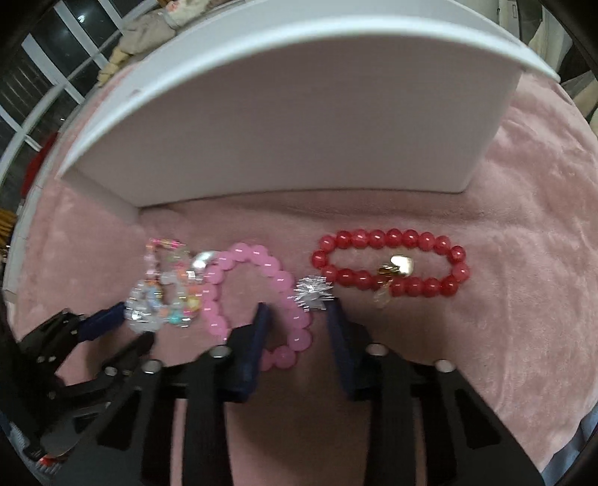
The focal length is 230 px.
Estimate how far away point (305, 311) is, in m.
0.111
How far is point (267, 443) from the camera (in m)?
0.086
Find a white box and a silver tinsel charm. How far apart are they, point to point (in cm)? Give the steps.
White box: pixel (299, 123), depth ≈ 8.1 cm
Silver tinsel charm: pixel (314, 292), depth ≈ 11.4 cm
Offset across the image ≈ 7.1 cm
Depth offset = 11.4 − 8.1 = 3.3 cm
Straight-line distance = √(offset across the image² + depth offset²) = √(7.1² + 3.3²) = 7.8 cm
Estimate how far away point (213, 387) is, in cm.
5.7
